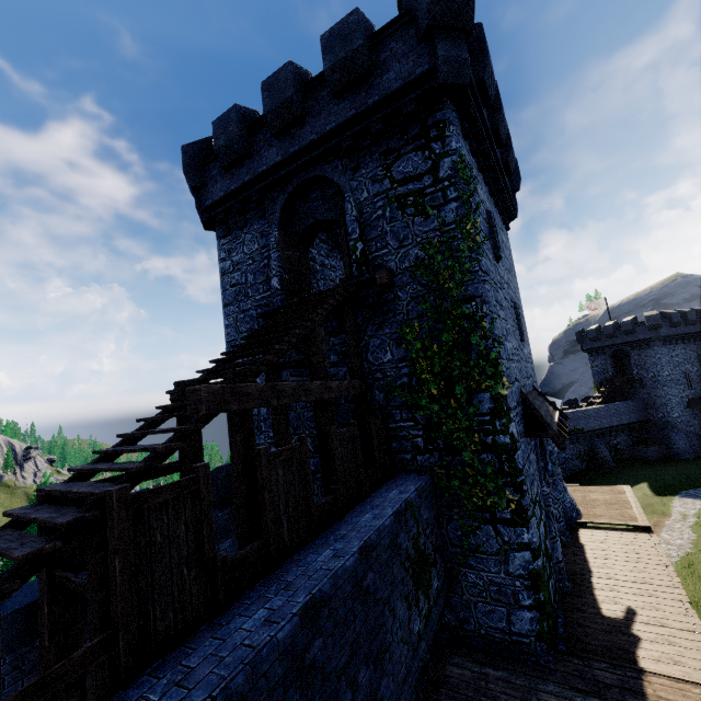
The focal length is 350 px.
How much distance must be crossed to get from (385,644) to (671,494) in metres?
37.6

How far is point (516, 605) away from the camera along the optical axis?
8031mm

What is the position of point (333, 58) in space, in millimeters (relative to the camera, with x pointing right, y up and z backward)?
(-494, 8497, -10203)

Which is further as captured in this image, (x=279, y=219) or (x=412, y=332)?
(x=279, y=219)

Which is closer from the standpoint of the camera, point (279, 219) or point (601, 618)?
point (601, 618)

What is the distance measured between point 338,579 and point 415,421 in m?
5.32

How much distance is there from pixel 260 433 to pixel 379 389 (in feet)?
16.7

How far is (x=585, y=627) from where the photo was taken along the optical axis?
862cm

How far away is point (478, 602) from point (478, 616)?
1.00 ft

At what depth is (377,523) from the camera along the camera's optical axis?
20.4 feet

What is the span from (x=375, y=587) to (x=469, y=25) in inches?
509

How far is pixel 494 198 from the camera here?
46.4 feet

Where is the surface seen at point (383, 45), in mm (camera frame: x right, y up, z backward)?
(944, 8622, -9906)

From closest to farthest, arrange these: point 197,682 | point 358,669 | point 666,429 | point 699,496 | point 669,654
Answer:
point 197,682, point 358,669, point 669,654, point 699,496, point 666,429

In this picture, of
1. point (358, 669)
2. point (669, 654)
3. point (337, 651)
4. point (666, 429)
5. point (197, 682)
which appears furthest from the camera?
point (666, 429)

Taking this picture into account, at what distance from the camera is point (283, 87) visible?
1120cm

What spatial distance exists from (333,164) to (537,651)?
13950 millimetres

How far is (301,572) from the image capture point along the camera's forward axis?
478 cm

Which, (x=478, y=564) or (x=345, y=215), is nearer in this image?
(x=478, y=564)

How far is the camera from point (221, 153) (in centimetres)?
1287

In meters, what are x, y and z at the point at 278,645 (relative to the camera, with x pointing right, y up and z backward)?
(-0.72, -2.97, -3.52)

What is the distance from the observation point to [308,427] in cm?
1140

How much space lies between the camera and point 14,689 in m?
4.62
